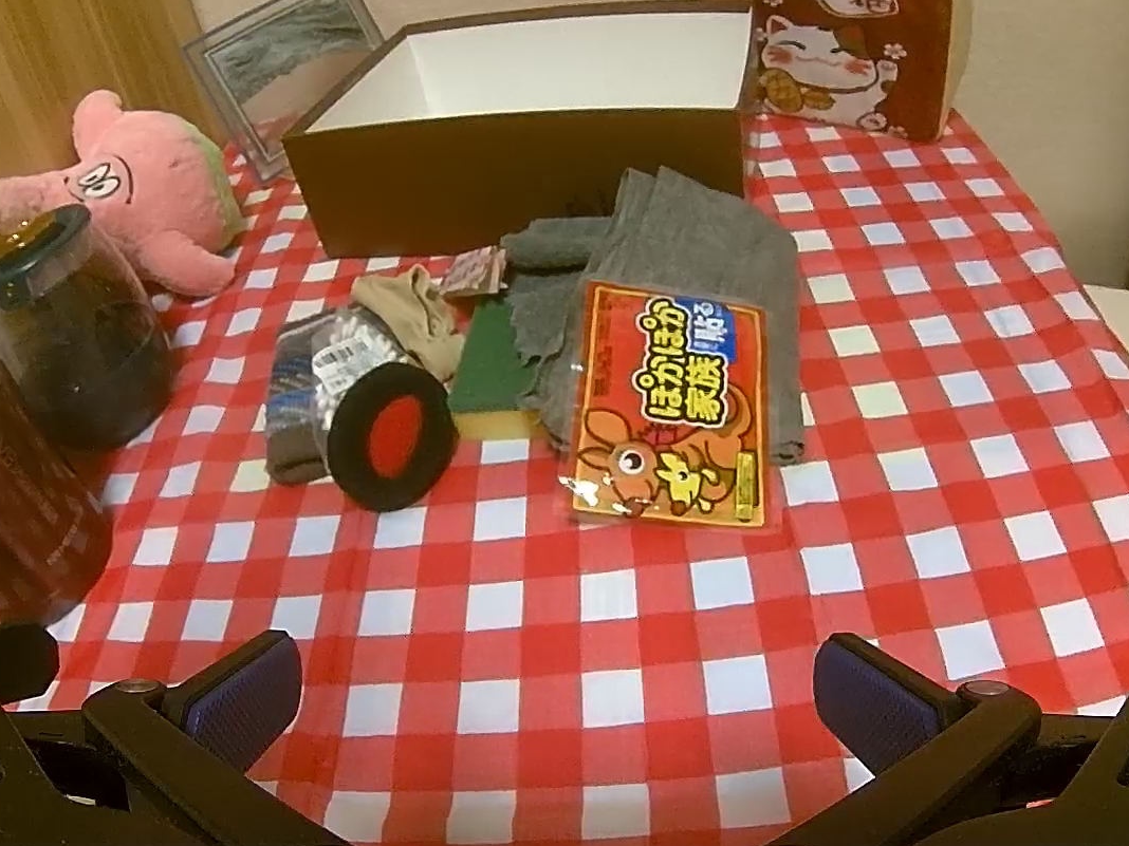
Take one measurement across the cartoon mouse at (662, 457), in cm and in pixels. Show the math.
True size ≈ 7.7 cm
Edges: (595, 469), (740, 445)
Size in pixels = √((740 - 595)² + (469 - 445)²) = 147 px
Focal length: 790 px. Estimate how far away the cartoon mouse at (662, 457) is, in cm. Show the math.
Depth = focal length · true size / size in pixels = 790 · 7.7 / 147 = 41.4 cm
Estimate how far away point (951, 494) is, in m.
0.371
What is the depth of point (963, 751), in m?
0.073
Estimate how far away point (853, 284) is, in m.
0.497
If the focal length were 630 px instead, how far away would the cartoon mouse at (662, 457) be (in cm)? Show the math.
Depth = focal length · true size / size in pixels = 630 · 7.7 / 147 = 33.0 cm
